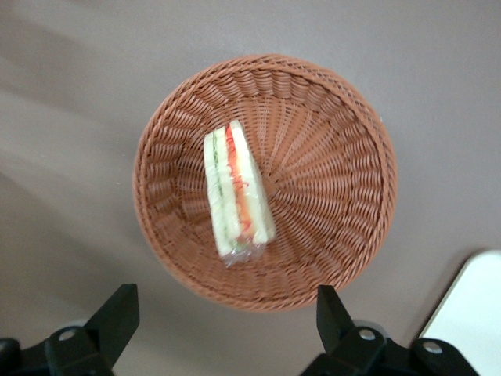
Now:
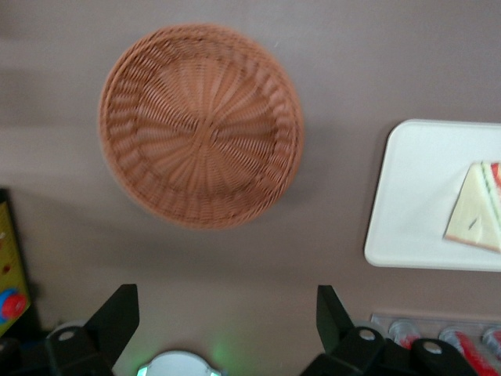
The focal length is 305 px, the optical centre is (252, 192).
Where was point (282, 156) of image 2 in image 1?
[346, 246]
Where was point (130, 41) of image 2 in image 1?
[217, 55]
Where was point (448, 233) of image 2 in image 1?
out of view
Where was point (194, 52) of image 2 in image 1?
[291, 94]
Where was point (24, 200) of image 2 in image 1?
[1, 189]
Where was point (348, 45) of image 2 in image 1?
[460, 147]
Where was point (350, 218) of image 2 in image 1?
hidden
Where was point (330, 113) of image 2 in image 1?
[413, 213]
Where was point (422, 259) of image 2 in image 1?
out of view
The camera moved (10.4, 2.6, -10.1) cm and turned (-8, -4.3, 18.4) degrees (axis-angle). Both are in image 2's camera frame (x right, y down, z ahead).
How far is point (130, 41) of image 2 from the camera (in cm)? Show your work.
In image 1: (217, 55)
Lens distortion: small
Without the rotation = (217, 55) rotated by (8, 4.3, -18.4) degrees = (187, 19)
Disparity in x = 187 - 130 = 57 px
Pixels from centre = 187 - 252 = -65 px
Depth = (focal length × move right - pixels from centre × move ahead) / disparity = (305 × 10.4 - (-65) × (-10.1)) / 57 = (3172 - 656.5) / 57 = 2515.5 / 57 = 44.1 cm
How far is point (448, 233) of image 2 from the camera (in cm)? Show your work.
In image 1: out of view, so can't triangulate
Depth by eye ≈ 54.5 cm
